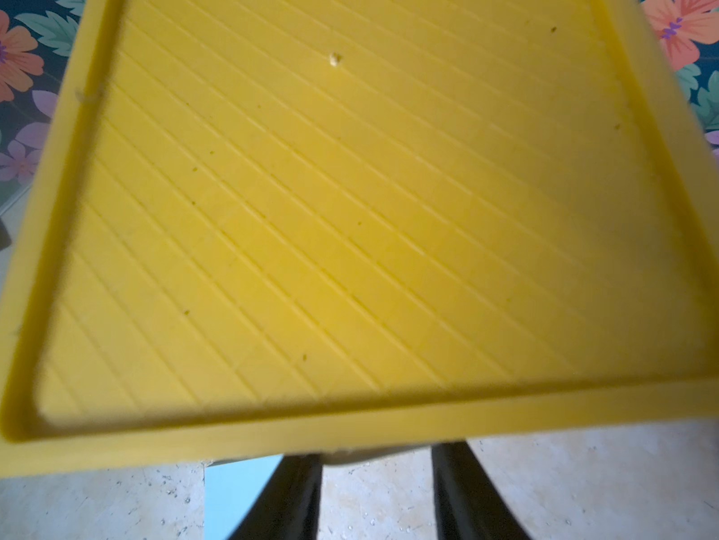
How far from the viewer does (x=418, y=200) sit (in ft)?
0.25

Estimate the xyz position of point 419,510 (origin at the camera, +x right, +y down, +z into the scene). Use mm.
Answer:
(49, 181, 246)

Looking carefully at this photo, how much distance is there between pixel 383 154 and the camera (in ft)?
0.27

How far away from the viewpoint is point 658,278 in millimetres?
66

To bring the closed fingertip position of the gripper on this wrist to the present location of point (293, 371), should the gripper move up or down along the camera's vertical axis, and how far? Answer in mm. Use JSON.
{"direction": "up", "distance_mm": 27}

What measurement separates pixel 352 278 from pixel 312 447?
3.5cm

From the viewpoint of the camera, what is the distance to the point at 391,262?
73 mm

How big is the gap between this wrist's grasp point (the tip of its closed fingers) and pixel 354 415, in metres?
0.04

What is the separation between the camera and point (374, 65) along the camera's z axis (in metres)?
0.09

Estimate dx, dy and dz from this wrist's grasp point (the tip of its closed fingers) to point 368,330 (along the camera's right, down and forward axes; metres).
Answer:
(-0.002, -0.036, -0.026)

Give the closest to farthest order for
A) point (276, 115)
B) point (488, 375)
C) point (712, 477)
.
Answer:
point (488, 375) < point (276, 115) < point (712, 477)

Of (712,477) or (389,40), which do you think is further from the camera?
(712,477)

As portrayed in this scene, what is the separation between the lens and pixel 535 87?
0.08m

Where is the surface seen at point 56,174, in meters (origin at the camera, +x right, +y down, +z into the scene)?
(-0.084, -0.025, 0.085)

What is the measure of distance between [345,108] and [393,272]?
0.154 ft

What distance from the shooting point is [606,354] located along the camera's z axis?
63 millimetres

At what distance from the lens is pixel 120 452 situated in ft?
0.22

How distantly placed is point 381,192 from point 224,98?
57mm

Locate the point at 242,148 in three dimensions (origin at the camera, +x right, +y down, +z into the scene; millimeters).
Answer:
(-33, -32, 86)

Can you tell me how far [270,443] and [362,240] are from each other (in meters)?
0.05

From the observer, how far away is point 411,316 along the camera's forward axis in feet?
0.23

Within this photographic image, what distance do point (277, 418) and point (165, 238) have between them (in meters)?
0.05

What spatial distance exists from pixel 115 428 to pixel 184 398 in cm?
1.6

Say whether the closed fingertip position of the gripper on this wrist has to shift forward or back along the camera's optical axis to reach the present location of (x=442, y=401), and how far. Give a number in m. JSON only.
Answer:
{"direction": "back", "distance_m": 0.031}

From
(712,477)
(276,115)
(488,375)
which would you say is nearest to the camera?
(488,375)

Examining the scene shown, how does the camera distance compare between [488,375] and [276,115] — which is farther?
[276,115]
